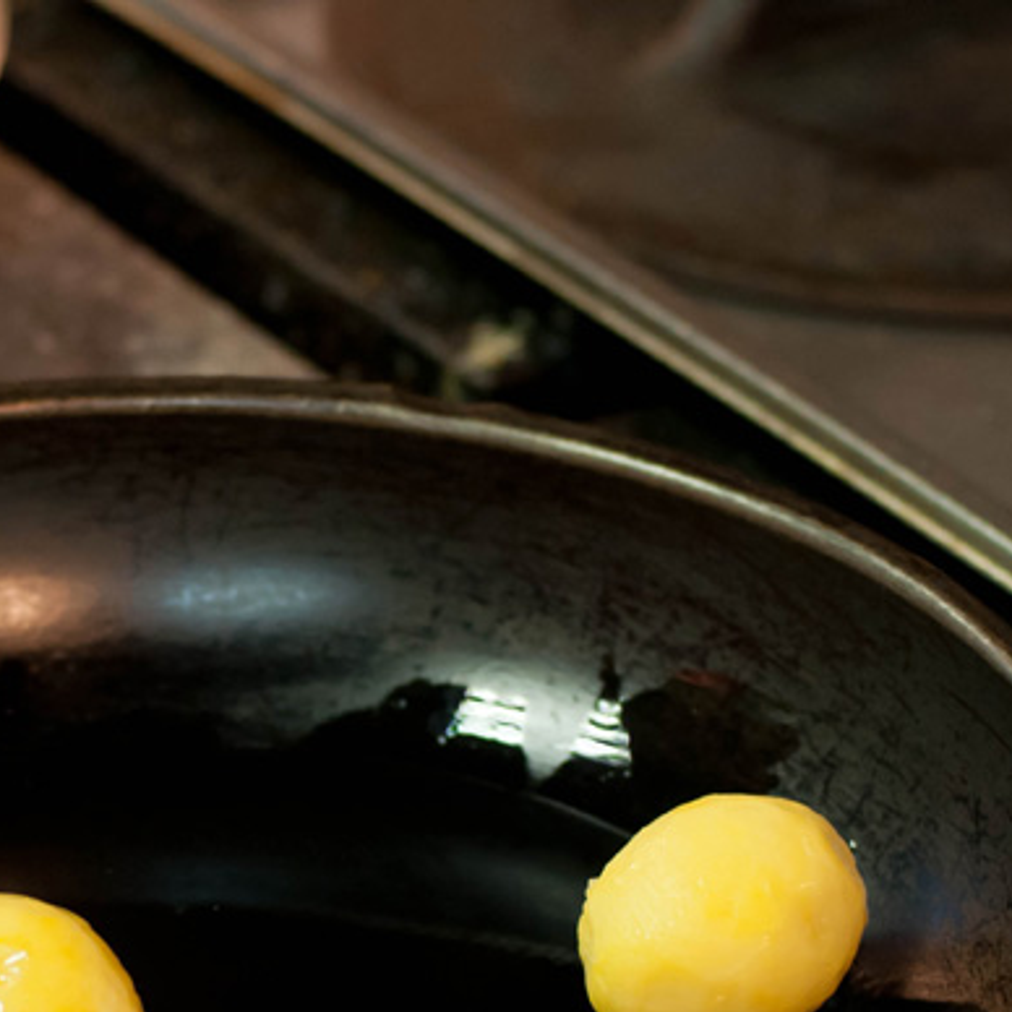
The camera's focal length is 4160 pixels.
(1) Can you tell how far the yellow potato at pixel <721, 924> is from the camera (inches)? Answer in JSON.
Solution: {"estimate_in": 23.2}
